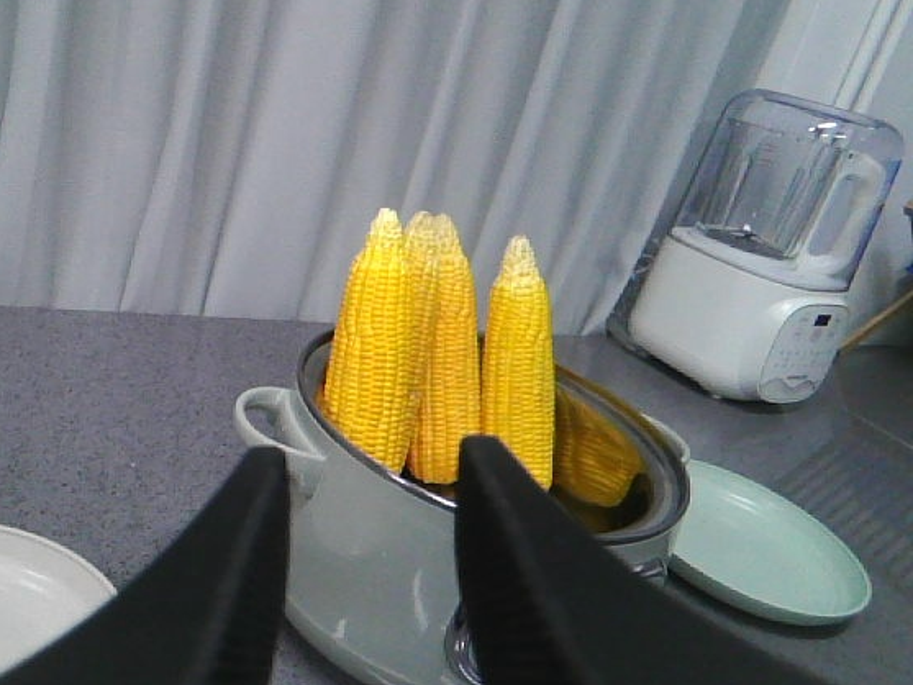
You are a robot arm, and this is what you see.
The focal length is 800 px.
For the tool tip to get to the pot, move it 7 mm right, 207 mm down and 222 mm forward.
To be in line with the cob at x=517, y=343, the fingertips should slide 106 mm right.
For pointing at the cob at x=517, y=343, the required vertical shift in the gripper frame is down.
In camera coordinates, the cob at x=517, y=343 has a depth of 536 mm.
